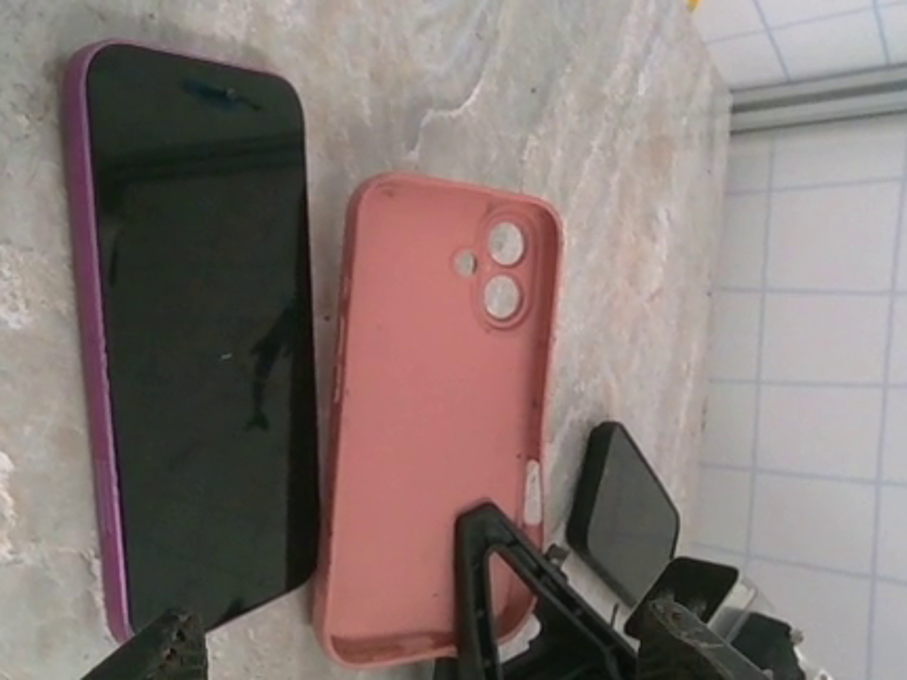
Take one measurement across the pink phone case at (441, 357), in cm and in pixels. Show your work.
Physical size ≈ 15.2 cm
Endpoints: (421, 660), (454, 183)
Size in pixels = √((454 − 421)² + (660 − 183)²) = 478 px
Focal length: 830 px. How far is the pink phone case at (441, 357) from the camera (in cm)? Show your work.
Depth = focal length × physical size / size in pixels = 830 × 15.2 / 478 = 26.4 cm
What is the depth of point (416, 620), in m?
0.26
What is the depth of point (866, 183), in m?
0.64
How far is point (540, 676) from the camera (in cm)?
27.2
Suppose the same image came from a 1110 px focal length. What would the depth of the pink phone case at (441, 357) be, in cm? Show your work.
Depth = focal length × physical size / size in pixels = 1110 × 15.2 / 478 = 35.3 cm
